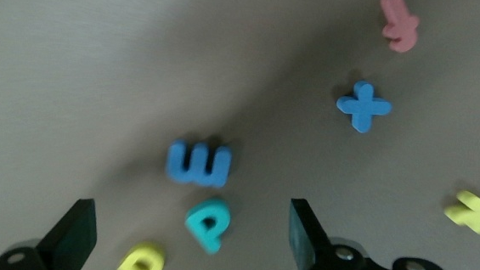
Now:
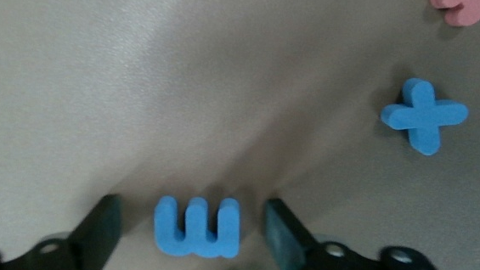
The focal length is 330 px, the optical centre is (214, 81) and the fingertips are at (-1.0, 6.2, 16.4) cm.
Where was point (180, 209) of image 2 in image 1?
[188, 149]
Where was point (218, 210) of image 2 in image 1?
[215, 153]
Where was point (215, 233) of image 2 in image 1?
[210, 169]
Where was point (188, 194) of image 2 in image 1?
[194, 138]
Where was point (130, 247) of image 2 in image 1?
[145, 175]
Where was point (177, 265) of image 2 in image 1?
[179, 189]
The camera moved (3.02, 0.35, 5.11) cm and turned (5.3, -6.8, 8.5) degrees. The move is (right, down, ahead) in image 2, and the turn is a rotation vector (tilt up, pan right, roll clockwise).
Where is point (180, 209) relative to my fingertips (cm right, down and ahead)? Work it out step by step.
Match in image 1: (188, 149)
Lens distortion: small
With the camera's turn undone = (188, 149) rotated by (-5.3, 6.8, -8.5) degrees = (240, 182)
Shift in x = 240 − 180 = 60 px
Pixels from centre = 240 − 214 = 26 px
Depth = (focal length × move right − pixels from centre × move ahead) / shift = (330 × 3.02 − 26 × 5.11) / 60 = (996.6 − 132.86) / 60 = 863.74 / 60 = 14.4 cm
Right of the camera = (x − centre x) × depth / focal length = (180 − 214) × 14.4 / 330 = -1.5 cm
Down from the camera = (y − centre y) × depth / focal length = (209 − 81) × 14.4 / 330 = 5.6 cm
Offset = (right, down, depth) − fingertips = (-1.5, 5.6, 14.4) − (-1.0, 6.2, 16.4) = (-0.5, -0.6, -2.0) cm
Is that point where the fingertips would close? yes
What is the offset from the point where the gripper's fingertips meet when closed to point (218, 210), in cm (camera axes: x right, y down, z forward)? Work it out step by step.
Match in image 1: (215, 153)
Lens distortion: small
With the camera's turn undone = (215, 153) rotated by (-5.3, 6.8, -8.5) degrees = (268, 183)
Shift in x = 268 − 218 = 50 px
Pixels from centre = 268 − 214 = 54 px
Depth = (focal length × move right − pixels from centre × move ahead) / shift = (330 × 3.02 − 54 × 5.11) / 50 = (996.6 − 275.94) / 50 = 720.66 / 50 = 14.4 cm
Right of the camera = (x − centre x) × depth / focal length = (218 − 214) × 14.4 / 330 = 0.2 cm
Down from the camera = (y − centre y) × depth / focal length = (210 − 81) × 14.4 / 330 = 5.6 cm
Offset = (right, down, depth) − fingertips = (0.2, 5.6, 14.4) − (-1.0, 6.2, 16.4) = (1.2, -0.6, -2.0) cm
Is that point where the fingertips would close? yes
